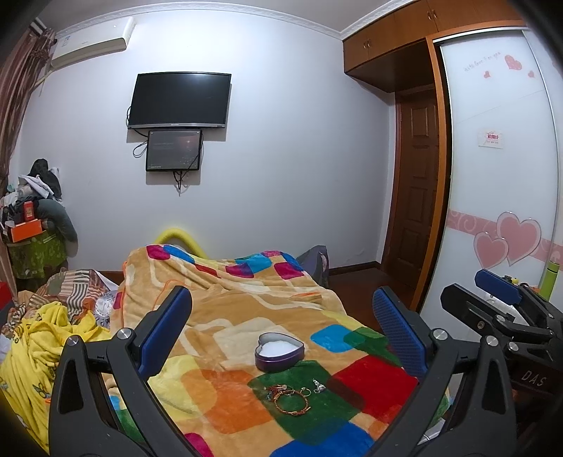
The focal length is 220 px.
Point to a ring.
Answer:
(304,391)

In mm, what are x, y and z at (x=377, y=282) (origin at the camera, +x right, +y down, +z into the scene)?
(979, 570, 2020)

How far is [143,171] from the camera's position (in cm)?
128.9

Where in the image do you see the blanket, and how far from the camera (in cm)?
(246, 316), 51.8 cm

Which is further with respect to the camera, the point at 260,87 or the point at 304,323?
the point at 260,87

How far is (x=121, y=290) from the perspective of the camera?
0.617 meters

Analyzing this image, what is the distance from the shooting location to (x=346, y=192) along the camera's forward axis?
77.62 inches

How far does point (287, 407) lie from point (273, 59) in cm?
205.8

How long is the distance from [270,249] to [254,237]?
18.4 cm

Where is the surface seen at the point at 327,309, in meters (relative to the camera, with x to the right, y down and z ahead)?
(0.162, 0.296, 0.726)

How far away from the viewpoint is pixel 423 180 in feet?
5.595

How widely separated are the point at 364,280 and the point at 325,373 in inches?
75.72

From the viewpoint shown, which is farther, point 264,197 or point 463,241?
point 264,197

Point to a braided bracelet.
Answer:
(291,402)

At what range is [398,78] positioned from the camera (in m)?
1.504

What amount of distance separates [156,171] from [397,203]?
7.318 feet

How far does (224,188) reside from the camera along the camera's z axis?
1555 millimetres

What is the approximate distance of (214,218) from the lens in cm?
157.9

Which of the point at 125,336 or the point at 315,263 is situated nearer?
the point at 125,336

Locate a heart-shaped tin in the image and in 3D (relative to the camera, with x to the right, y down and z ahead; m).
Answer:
(278, 352), at (-0.006, 0.257, 0.391)

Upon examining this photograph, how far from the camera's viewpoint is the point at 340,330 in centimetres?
49.0
